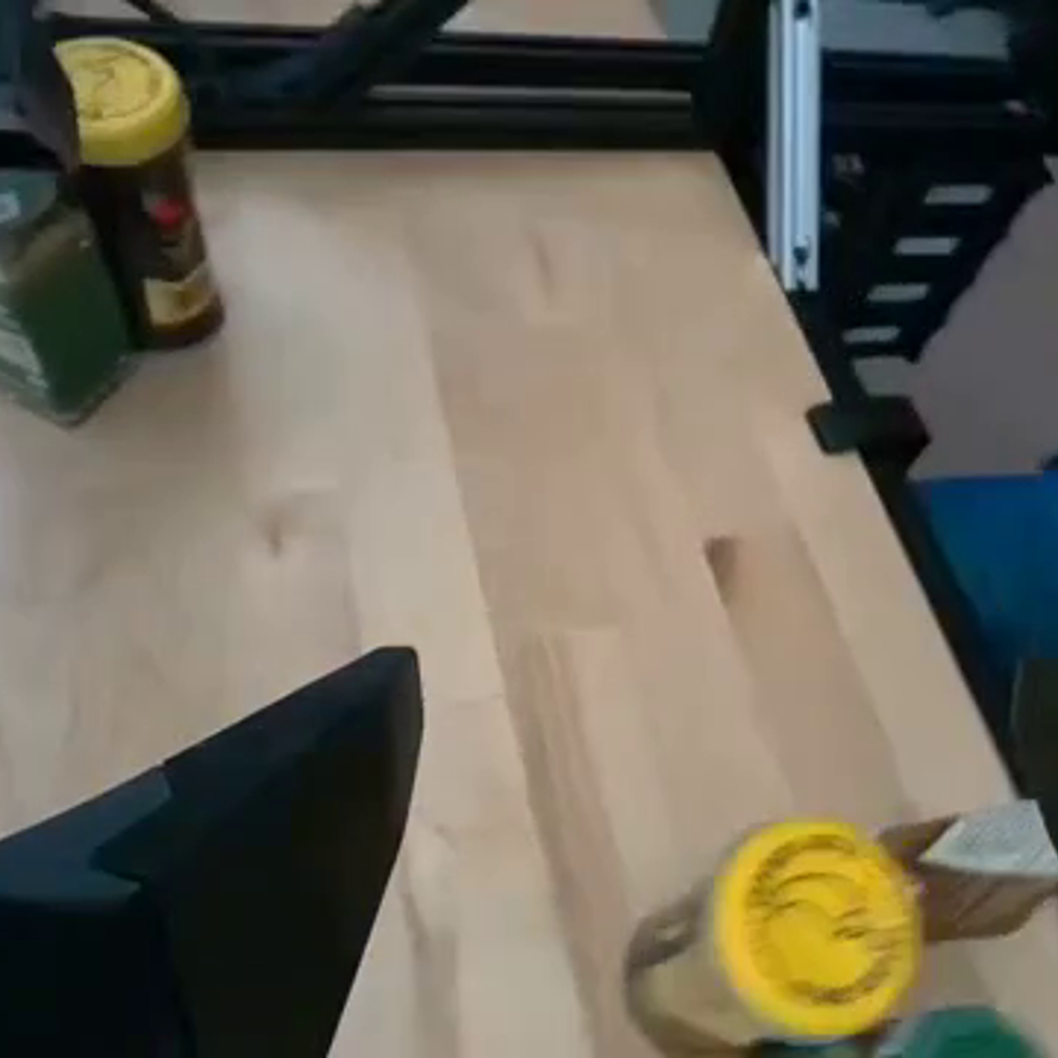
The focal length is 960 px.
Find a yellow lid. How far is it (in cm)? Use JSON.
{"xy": [812, 897], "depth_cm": 22.1}
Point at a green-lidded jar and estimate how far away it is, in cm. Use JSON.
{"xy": [4, 236], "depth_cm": 29.0}
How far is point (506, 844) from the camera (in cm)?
31.6
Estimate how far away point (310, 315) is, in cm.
41.4
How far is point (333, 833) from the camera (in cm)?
8.3
